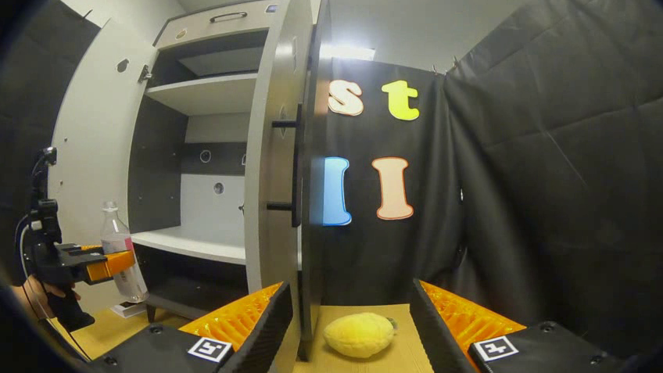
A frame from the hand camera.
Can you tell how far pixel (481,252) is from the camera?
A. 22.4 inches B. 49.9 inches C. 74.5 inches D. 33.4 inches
D. 33.4 inches
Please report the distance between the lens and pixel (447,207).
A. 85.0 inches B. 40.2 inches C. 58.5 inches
B. 40.2 inches
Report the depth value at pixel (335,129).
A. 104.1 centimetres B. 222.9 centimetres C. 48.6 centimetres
A. 104.1 centimetres
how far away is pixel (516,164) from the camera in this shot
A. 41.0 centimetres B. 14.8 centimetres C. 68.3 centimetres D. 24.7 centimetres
C. 68.3 centimetres
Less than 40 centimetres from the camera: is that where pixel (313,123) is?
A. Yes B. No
B. No
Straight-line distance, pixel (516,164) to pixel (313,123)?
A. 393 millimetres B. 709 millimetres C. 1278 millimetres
B. 709 millimetres
